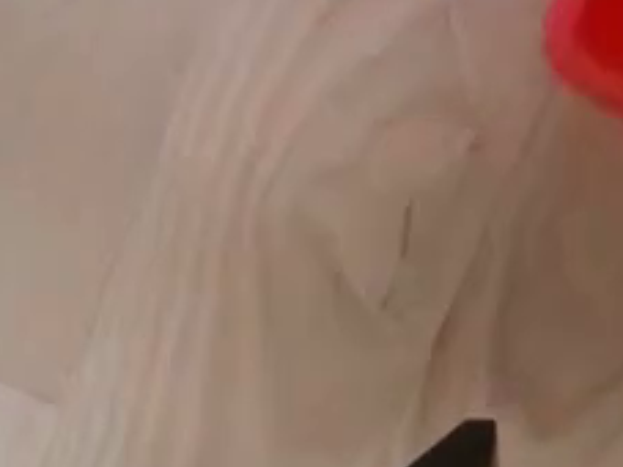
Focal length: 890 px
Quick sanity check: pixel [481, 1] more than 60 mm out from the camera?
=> Yes
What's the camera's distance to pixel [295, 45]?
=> The image puts pixel [295, 45] at a depth of 128 mm.
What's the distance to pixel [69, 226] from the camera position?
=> The distance from the camera to pixel [69, 226] is 138 mm.
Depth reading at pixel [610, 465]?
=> Pixel [610, 465] appears at a camera distance of 125 mm.
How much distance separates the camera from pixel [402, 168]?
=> From the viewpoint of this photo, pixel [402, 168] is 127 mm away.
